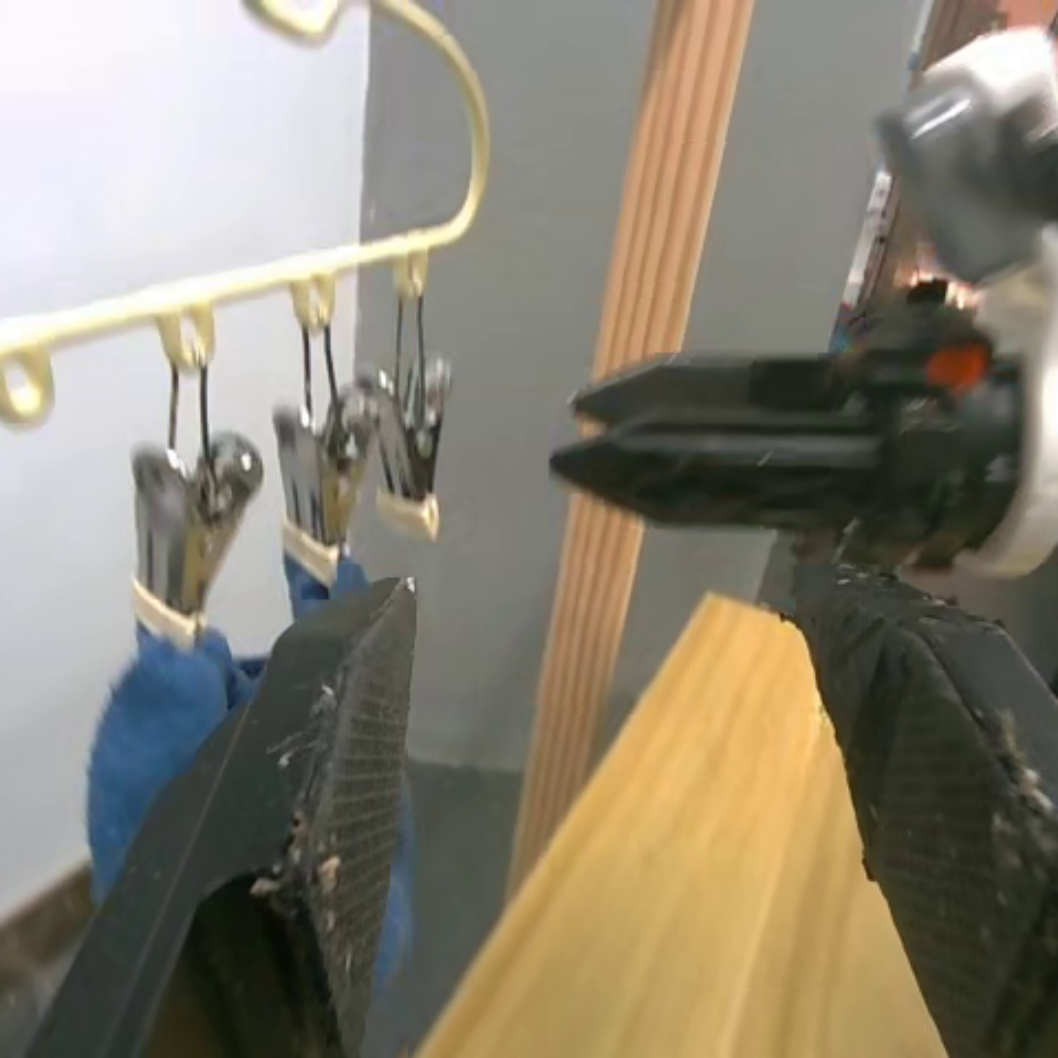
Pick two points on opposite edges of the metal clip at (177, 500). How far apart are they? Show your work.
True span ≈ 2.1 cm
Edge pixels: (134, 483), (236, 524)
Span in the image = √((236 - 134)² + (524 - 483)²) = 110 px
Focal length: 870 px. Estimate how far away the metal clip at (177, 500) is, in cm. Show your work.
Depth = focal length · true span / span in the image = 870 · 2.1 / 110 = 16.6 cm
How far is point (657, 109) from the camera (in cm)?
39.9
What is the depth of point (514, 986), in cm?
32.0
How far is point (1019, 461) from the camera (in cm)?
18.1
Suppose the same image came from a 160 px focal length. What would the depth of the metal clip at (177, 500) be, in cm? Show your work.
Depth = focal length · true span / span in the image = 160 · 2.1 / 110 = 3.1 cm
